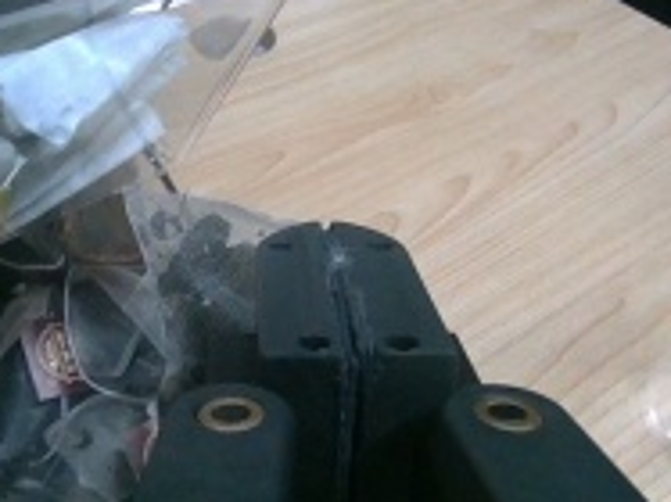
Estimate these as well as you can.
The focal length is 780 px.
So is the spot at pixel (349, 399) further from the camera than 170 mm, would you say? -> nope
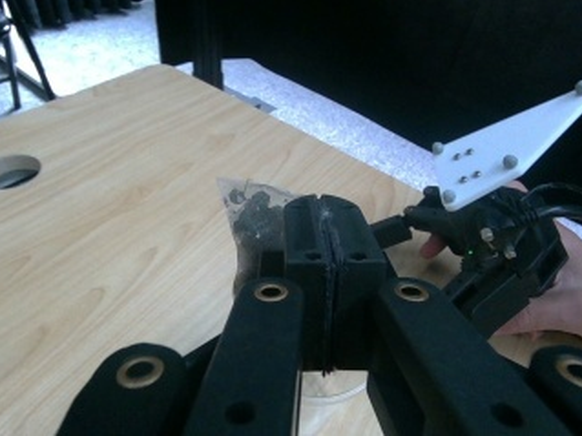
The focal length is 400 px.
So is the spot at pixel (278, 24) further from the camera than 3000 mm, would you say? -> nope
